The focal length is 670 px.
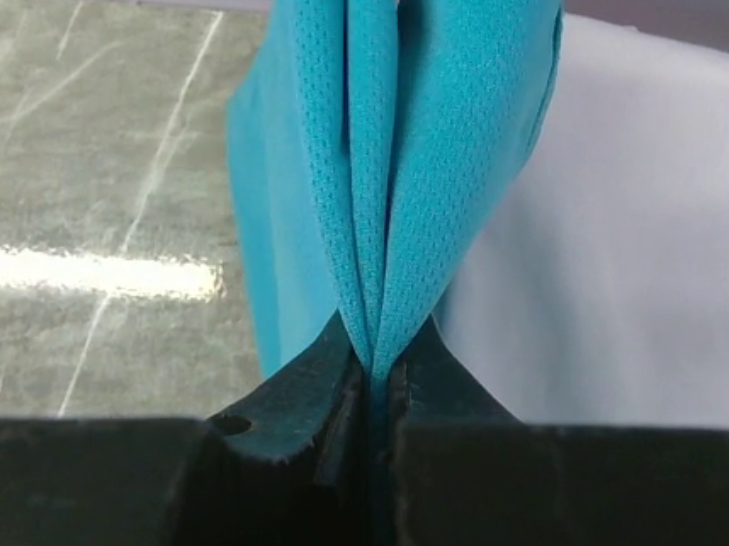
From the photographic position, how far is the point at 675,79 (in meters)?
0.245

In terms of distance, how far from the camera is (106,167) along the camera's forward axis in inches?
12.84

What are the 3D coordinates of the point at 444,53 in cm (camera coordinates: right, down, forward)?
(1.3, -3.5, 10.4)

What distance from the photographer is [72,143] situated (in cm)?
32.7

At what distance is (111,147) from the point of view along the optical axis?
0.326 meters

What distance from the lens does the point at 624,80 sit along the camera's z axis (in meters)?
0.243

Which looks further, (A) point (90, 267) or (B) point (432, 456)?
(A) point (90, 267)

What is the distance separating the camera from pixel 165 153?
32.5 cm

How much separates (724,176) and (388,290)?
19.9 cm

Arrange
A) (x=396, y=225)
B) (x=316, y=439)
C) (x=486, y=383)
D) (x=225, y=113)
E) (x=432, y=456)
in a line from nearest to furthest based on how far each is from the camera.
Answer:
1. (x=432, y=456)
2. (x=316, y=439)
3. (x=396, y=225)
4. (x=486, y=383)
5. (x=225, y=113)

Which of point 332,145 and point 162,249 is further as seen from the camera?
point 162,249

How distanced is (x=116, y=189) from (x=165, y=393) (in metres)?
0.100

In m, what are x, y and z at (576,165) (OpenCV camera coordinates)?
(0.079, -0.040, 0.240)

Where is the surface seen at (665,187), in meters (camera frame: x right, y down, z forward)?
(0.113, -0.032, 0.242)

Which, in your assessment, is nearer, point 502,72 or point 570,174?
point 502,72

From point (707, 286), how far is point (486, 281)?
84 millimetres

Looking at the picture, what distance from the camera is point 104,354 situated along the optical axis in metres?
0.326

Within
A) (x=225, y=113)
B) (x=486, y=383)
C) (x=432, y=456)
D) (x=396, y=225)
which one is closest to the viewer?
(x=432, y=456)

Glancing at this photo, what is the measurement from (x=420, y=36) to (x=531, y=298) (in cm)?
14.8

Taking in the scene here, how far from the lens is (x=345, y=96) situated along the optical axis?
0.105 m

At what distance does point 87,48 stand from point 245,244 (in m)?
0.126

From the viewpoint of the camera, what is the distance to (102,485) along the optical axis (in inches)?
1.33

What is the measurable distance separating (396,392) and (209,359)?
24.9 centimetres
